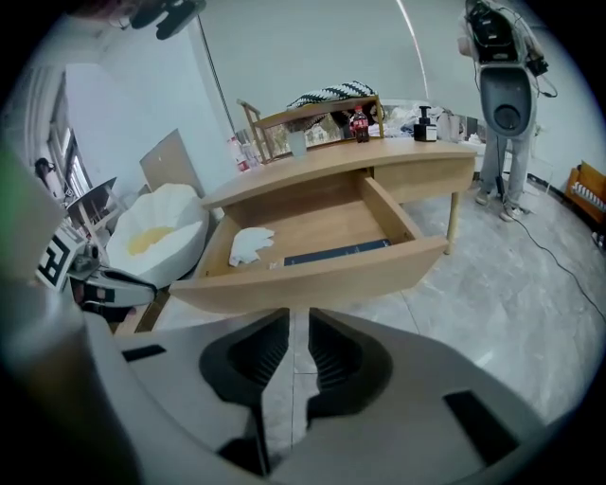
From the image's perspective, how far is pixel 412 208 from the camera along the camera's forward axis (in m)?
0.69

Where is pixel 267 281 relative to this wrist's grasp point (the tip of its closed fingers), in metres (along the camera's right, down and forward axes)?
(-0.030, -0.008, 0.046)

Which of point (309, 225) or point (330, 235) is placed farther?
point (309, 225)

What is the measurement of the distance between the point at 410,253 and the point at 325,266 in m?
0.09

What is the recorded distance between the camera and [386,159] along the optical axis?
9.48 inches

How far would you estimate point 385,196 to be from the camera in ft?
0.71

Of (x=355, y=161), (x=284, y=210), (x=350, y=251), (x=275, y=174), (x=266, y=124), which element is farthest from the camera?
(x=266, y=124)

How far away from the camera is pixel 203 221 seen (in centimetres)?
87.5

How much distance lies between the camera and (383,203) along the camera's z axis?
21.9cm

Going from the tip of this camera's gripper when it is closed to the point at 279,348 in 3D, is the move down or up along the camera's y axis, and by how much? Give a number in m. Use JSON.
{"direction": "down", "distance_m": 0.019}

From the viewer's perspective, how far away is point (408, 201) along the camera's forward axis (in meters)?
0.33

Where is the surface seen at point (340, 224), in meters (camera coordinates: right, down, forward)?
(0.082, -0.033, 0.291)

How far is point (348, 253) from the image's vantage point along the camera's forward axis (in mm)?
211

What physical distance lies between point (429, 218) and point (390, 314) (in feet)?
1.95

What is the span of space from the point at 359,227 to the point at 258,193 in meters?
0.21

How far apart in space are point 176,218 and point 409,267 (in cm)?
136.5

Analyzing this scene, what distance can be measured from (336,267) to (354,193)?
0.28m

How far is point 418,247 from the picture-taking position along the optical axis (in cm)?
12.6

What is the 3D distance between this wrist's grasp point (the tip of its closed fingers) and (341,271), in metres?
0.06

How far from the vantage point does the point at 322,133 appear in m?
1.06

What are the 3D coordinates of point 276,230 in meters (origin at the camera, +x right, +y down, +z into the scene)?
(-0.059, -0.024, 0.333)

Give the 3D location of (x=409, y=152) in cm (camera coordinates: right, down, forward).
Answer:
(24.7, -20.2, 24.8)

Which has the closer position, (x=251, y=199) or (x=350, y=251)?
(x=350, y=251)

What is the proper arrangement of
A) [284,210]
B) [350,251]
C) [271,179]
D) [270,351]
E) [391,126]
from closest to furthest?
[270,351]
[350,251]
[271,179]
[284,210]
[391,126]

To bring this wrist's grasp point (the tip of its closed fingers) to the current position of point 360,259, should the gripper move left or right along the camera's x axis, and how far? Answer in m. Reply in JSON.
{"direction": "right", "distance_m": 0.067}

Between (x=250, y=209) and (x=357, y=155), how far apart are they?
32.6 centimetres
